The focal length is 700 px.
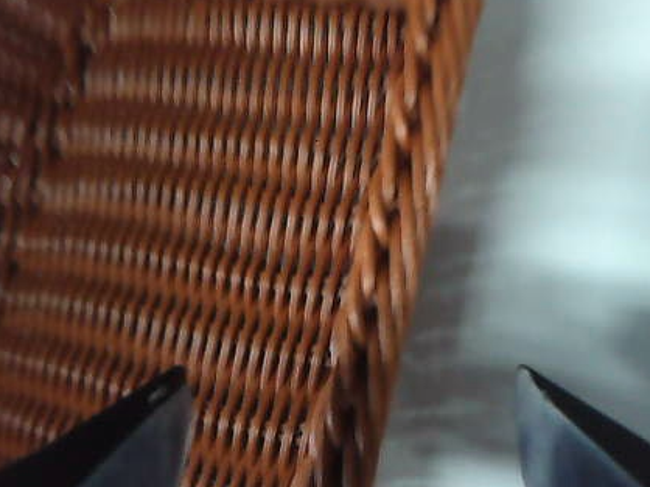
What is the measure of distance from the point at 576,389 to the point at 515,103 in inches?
3.45

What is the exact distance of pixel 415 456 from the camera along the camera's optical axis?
20.5 centimetres

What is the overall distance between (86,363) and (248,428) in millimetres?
64

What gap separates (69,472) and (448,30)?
12.4 cm

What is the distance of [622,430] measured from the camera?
0.102m

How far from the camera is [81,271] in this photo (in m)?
0.249

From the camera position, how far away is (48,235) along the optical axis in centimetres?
25.8

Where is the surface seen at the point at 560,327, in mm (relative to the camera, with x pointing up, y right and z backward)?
(-24, 67, -197)

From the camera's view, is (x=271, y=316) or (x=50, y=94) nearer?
(x=271, y=316)

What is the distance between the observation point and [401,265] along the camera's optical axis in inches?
6.20

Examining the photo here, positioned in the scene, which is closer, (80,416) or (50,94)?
(80,416)

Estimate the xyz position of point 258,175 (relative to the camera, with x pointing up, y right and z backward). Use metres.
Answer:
(0.022, -0.022, -0.230)

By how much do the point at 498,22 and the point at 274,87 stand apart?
7.5cm

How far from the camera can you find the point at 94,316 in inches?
9.54

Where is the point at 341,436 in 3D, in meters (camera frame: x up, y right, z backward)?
(-0.042, 0.004, -0.150)

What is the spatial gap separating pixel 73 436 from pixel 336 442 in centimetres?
6.5

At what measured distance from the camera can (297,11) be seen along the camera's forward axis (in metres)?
0.239

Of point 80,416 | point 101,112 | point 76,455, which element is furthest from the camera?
point 101,112

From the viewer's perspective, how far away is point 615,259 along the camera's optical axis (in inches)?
7.65

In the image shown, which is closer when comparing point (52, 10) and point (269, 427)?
point (269, 427)

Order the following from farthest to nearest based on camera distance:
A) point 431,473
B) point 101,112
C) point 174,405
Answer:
point 101,112, point 431,473, point 174,405

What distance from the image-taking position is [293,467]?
0.206 meters

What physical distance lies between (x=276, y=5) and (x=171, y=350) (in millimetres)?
122
